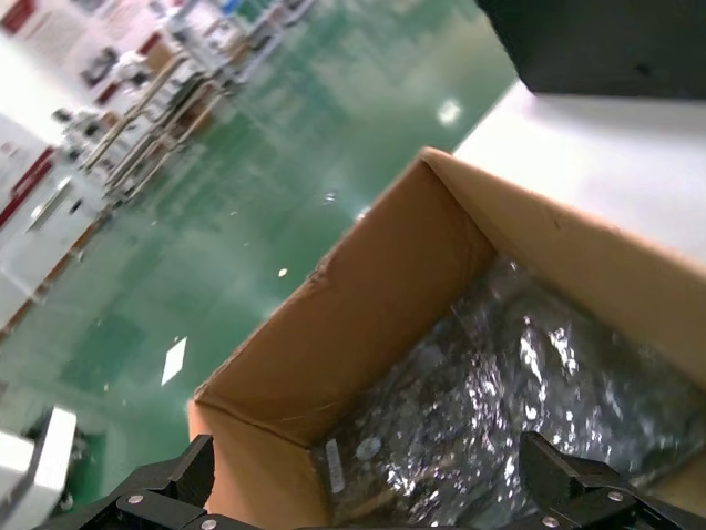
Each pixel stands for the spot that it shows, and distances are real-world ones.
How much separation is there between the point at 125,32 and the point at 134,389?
17.865 feet

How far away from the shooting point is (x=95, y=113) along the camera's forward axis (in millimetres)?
5521

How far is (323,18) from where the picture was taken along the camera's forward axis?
4.717m

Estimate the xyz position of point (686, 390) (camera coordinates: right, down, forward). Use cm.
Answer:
(17.1, 6.4, 22.1)

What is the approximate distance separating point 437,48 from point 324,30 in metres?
2.356

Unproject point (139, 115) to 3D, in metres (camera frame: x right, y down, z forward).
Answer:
(-2.772, -1.933, 5.576)

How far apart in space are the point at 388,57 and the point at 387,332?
2.962 meters

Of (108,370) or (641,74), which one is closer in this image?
(641,74)

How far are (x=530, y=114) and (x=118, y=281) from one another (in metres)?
4.485

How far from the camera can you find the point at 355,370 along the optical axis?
34.5 centimetres

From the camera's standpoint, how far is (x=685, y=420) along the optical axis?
0.714ft

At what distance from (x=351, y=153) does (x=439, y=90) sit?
574 mm

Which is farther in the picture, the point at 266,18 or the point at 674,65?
the point at 266,18

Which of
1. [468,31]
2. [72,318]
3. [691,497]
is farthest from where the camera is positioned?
[72,318]

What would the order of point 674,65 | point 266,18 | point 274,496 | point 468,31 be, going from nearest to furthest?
point 274,496, point 674,65, point 468,31, point 266,18

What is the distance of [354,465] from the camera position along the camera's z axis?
0.319 m

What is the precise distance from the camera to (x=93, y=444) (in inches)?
98.86

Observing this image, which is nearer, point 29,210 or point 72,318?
point 72,318

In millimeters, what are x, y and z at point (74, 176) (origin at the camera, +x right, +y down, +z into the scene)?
(-3731, -1182, 5758)

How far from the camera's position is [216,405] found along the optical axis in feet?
1.031

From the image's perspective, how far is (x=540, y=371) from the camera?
0.271 meters

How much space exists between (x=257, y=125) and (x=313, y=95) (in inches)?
32.54

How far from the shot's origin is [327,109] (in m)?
3.105
